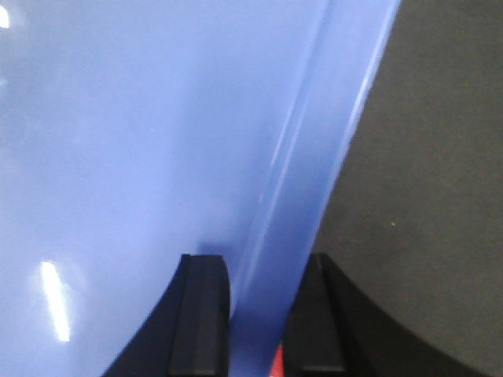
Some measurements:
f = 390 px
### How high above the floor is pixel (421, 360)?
About 30.9 centimeters.

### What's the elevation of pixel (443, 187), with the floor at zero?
About 0.0 centimeters.

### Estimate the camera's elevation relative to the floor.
About 38.2 centimeters.

